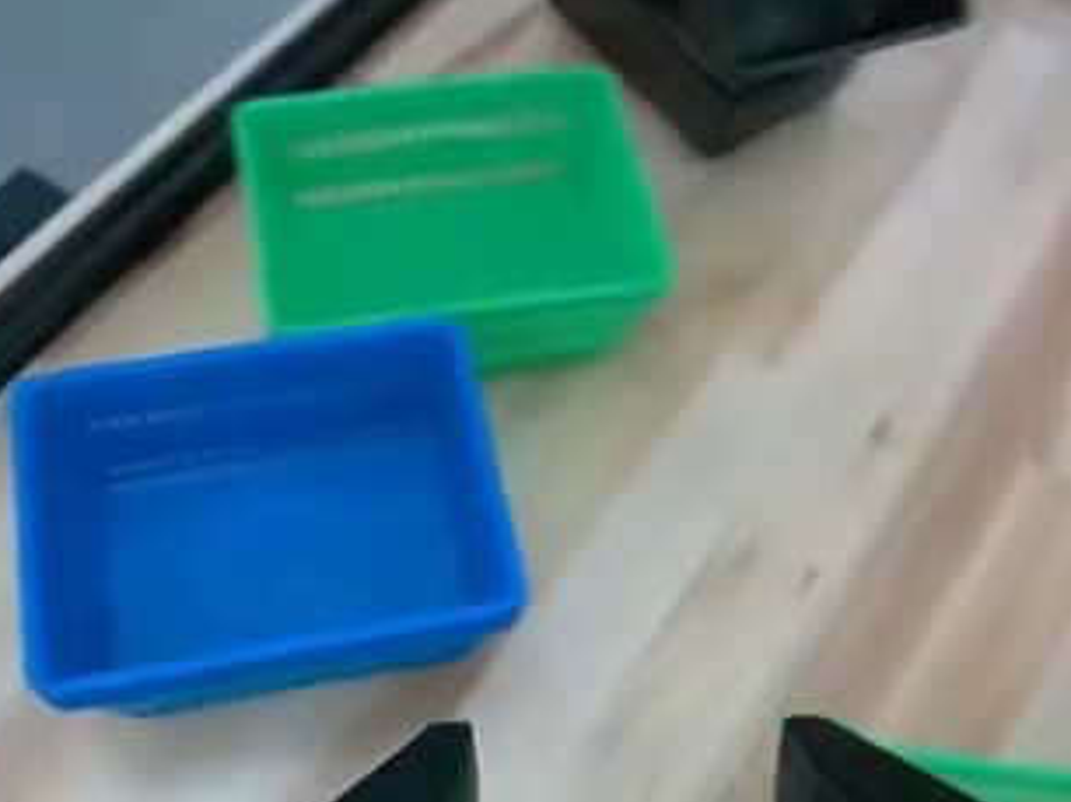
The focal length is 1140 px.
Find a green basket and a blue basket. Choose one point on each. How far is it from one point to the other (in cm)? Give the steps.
Green basket: at (453, 201), depth ≈ 50.0 cm
Blue basket: at (257, 488), depth ≈ 43.5 cm
Gap in the image plane ≈ 15.0 cm
Depth gap = 50.0 - 43.5 = 6.5 cm
Distance = sqrt(gap in the image plane^2 + depth gap^2) = sqrt(15.0^2 + 6.5^2) = 16.3 cm
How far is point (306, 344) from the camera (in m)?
0.395
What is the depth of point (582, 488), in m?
0.464
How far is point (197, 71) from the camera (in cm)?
172.8
